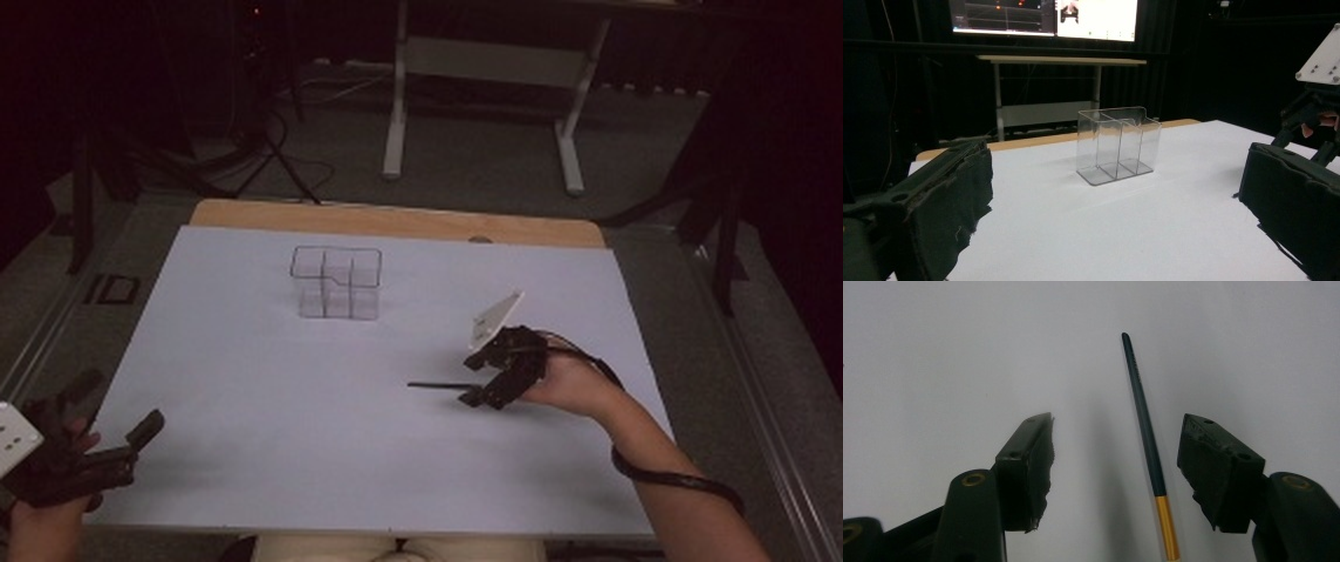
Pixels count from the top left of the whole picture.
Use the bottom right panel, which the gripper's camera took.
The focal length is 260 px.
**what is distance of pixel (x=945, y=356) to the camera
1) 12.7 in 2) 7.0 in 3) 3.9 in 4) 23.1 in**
2

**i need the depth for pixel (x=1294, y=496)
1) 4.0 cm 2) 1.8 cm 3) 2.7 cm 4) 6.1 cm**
4

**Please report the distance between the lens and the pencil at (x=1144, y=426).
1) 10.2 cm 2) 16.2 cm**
2

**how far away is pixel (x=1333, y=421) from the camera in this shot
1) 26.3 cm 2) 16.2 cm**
2

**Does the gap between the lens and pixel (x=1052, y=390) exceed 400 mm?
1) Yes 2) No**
2

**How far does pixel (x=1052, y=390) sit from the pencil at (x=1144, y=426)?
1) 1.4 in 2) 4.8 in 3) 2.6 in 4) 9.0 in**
3

